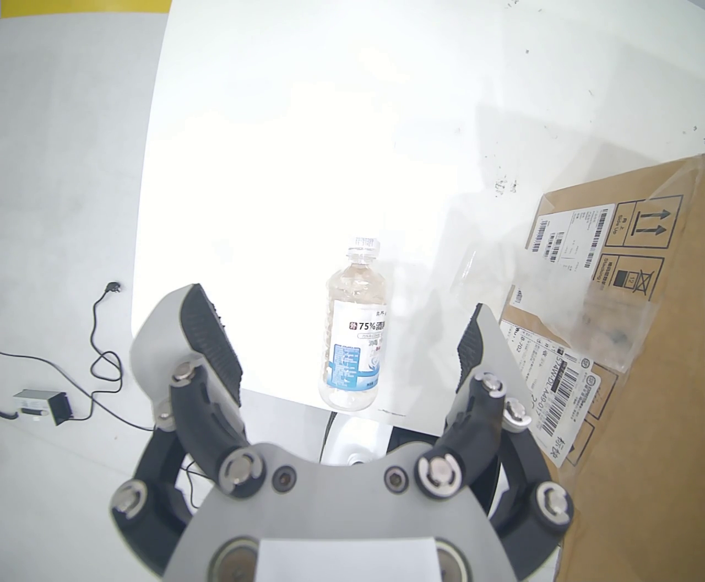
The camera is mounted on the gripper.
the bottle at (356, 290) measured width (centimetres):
5.9
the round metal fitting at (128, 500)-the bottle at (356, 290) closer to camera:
round metal fitting
